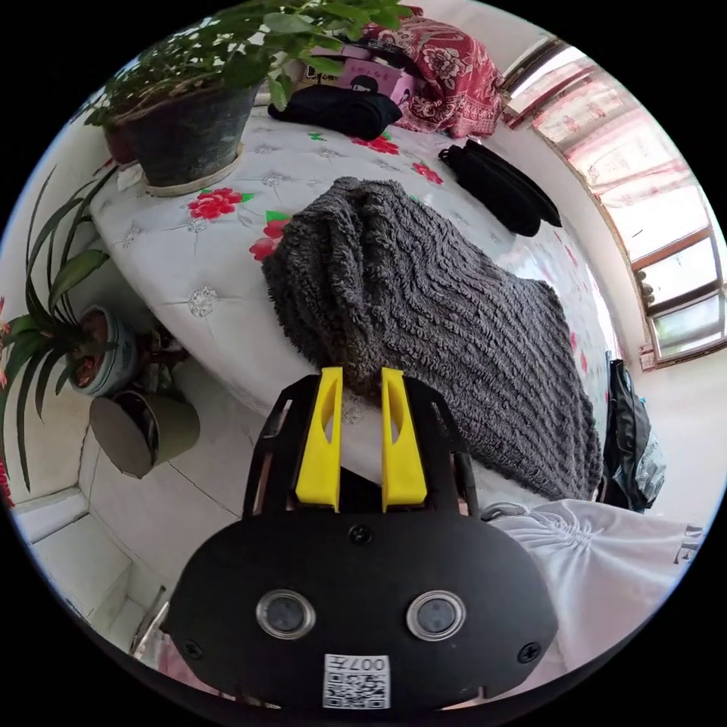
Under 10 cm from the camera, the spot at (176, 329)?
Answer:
no
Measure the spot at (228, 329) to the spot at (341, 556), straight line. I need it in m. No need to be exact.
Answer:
Roughly 0.20 m.
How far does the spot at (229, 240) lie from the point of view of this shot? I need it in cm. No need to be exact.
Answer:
19 cm, roughly.
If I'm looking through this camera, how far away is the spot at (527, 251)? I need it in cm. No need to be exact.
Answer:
I'd say 44 cm.
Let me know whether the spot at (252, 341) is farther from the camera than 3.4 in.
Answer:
yes
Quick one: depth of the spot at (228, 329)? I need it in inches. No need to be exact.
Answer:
7 in, roughly.
